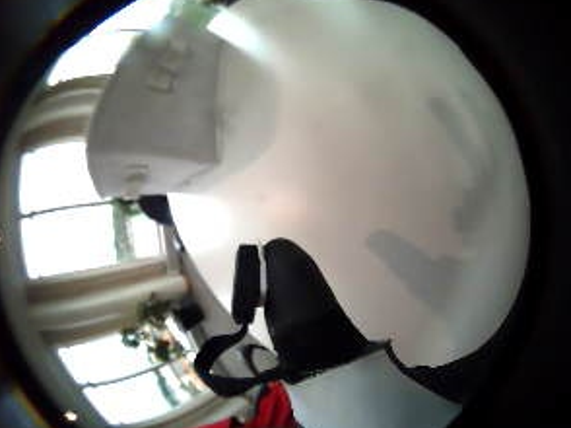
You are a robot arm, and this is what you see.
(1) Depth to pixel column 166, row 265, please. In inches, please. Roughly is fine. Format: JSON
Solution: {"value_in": 54}
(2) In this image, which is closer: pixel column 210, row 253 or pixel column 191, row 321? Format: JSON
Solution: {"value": "pixel column 210, row 253"}
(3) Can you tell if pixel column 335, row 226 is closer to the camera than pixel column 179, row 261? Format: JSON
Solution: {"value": true}
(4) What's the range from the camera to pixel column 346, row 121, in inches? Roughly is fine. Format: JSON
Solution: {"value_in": 4}
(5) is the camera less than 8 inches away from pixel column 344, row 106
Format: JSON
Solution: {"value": true}
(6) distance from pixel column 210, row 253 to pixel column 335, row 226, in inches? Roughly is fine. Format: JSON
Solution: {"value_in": 7}
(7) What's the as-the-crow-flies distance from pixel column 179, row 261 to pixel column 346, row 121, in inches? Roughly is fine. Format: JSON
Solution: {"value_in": 77}
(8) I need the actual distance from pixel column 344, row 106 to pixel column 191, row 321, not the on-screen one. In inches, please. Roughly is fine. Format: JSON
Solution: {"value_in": 72}
